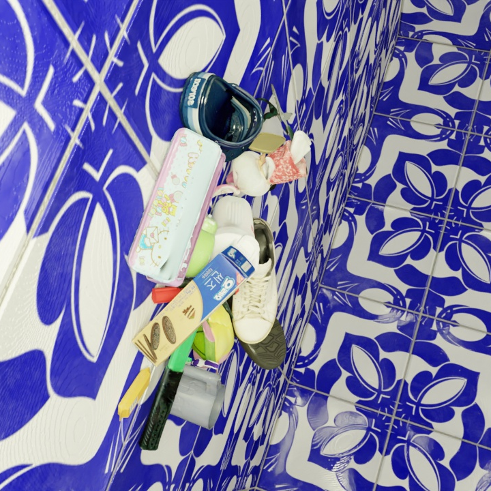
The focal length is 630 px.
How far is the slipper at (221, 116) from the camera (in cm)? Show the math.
Edges: (186, 79), (256, 137)
Actual size parallel to the image plane ~ 13.9 cm
Size in the image = sqrt((256 - 186)**2 + (137 - 79)**2) = 91 px
Distance from the camera = focal length * actual size / size in the image = 630 * 13.9 / 91 = 96.2 cm
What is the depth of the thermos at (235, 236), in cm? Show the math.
Edges: (221, 197), (254, 270)
Actual size parallel to the image plane ~ 13.4 cm
Size in the image = sqrt((254 - 221)**2 + (270 - 197)**2) = 80 px
Distance from the camera = focal length * actual size / size in the image = 630 * 13.4 / 80 = 105.5 cm
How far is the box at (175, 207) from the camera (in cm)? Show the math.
Edges: (201, 135), (151, 281)
Actual size parallel to the image plane ~ 21.8 cm
Size in the image = sqrt((201 - 151)**2 + (281 - 135)**2) = 154 px
Distance from the camera = focal length * actual size / size in the image = 630 * 21.8 / 154 = 89.2 cm
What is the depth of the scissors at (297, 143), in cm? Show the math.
Edges: (260, 97), (297, 179)
Actual size parallel to the image plane ~ 18.0 cm
Size in the image = sqrt((297 - 260)**2 + (179 - 97)**2) = 90 px
Distance from the camera = focal length * actual size / size in the image = 630 * 18.0 / 90 = 126.0 cm
